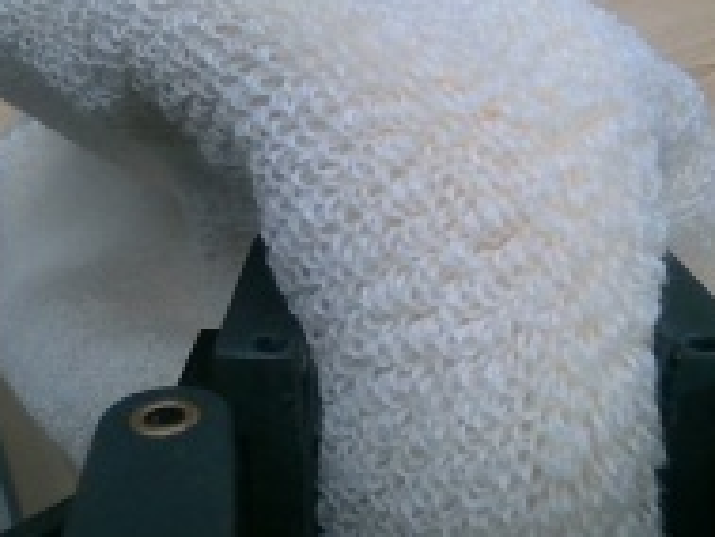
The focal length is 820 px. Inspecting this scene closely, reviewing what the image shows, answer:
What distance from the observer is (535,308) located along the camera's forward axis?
7.8cm

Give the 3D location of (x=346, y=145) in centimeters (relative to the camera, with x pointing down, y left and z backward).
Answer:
(-1.2, 0.1, -8.1)

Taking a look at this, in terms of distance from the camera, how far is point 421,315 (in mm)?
78

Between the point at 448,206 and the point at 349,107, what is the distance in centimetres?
1.4

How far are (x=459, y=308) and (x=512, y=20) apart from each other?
3.6 cm

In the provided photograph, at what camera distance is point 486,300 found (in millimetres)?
78

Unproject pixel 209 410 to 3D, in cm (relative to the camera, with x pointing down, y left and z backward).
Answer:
(1.2, 1.3, -7.3)

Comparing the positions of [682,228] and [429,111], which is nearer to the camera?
[429,111]

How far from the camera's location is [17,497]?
0.820ft

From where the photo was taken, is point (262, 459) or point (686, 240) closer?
point (262, 459)

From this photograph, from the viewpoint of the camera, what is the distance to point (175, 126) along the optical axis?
3.63 inches

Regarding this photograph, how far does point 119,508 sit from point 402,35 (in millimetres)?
54

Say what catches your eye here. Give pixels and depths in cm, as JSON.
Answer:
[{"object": "cloth", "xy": [452, 255], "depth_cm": 7.9}]

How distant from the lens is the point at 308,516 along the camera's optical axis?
0.078 metres

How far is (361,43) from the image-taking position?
0.277 feet

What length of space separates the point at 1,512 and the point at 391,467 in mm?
203

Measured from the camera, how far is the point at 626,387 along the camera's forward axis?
3.05 inches
